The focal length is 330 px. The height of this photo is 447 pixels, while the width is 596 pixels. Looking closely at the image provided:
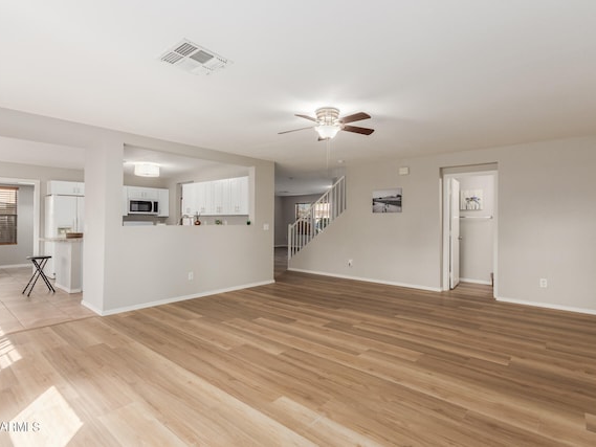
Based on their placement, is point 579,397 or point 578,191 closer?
point 579,397

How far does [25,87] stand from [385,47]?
318cm

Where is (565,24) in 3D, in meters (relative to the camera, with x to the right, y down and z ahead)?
(1.62, -1.21, 1.97)

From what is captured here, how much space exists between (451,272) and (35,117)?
6.73 m

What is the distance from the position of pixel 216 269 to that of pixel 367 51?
444 centimetres

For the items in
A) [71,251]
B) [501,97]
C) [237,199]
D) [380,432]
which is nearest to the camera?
[380,432]

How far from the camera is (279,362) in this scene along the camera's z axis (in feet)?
9.81

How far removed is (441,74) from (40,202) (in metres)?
8.59

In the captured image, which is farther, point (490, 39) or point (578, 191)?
point (578, 191)

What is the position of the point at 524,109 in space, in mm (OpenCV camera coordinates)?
(2422, -1220, 3486)

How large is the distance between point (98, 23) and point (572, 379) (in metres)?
4.32

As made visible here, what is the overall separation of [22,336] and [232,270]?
3.03m

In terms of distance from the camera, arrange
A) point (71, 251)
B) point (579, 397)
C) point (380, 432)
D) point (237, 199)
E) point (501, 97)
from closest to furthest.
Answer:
point (380, 432)
point (579, 397)
point (501, 97)
point (71, 251)
point (237, 199)

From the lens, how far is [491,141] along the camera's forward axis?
4.94m

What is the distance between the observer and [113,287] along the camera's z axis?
14.8 ft

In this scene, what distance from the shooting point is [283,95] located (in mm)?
3165

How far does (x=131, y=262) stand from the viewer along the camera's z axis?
4.71m

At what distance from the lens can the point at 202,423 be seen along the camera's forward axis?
2.09 m

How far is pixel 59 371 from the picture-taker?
2.79 m

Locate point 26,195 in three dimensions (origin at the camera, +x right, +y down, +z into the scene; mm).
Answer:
(-7369, -768, 9065)

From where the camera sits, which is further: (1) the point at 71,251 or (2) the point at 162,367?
(1) the point at 71,251

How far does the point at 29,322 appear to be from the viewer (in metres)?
4.06

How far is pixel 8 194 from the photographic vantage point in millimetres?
8843
